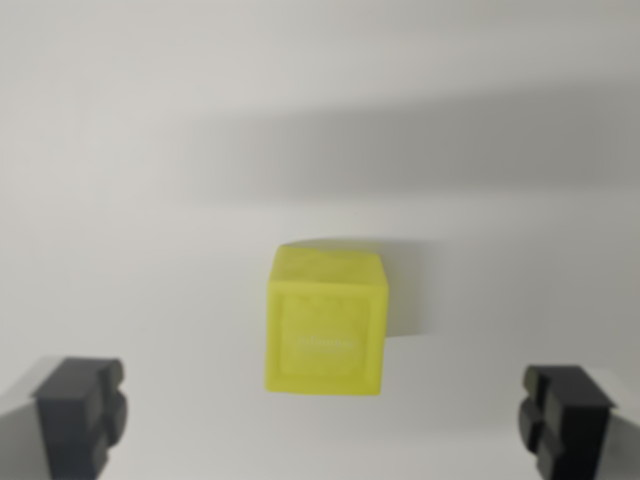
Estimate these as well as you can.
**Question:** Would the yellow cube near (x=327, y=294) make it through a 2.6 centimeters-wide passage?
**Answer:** no

